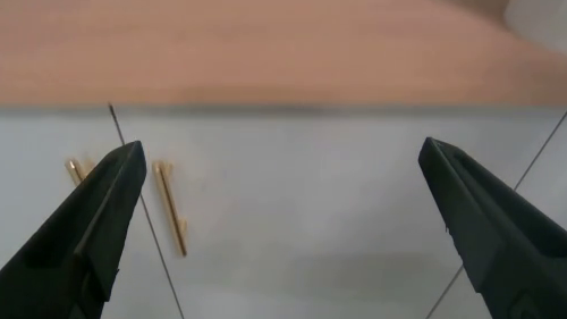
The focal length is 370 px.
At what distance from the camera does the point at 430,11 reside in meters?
0.462

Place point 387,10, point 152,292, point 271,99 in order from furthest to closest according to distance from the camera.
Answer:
1. point 152,292
2. point 387,10
3. point 271,99

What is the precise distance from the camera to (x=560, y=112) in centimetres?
35.1

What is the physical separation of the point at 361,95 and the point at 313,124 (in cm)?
5.0

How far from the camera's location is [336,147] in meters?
0.361

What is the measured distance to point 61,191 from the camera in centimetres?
38.8

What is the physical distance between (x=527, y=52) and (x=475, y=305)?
45.4 centimetres

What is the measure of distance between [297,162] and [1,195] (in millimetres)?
332

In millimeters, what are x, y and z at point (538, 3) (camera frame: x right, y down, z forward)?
(239, -146, 367)

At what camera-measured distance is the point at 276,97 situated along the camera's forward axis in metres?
0.307

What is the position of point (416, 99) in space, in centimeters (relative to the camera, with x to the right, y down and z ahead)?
(11.0, -5.0, 31.6)

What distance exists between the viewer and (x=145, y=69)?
0.323m

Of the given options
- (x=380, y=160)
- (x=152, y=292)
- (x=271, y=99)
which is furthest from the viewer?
(x=152, y=292)

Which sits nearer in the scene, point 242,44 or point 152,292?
point 242,44

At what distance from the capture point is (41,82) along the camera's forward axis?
0.989 ft

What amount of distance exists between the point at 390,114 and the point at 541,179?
214 mm

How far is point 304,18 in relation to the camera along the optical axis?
1.399ft

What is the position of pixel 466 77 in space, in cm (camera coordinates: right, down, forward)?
(16.0, -7.1, 33.7)

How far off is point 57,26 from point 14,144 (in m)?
0.141

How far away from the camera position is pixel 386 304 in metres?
0.626

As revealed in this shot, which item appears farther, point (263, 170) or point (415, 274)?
point (415, 274)

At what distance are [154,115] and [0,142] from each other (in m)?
0.160

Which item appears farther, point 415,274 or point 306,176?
point 415,274
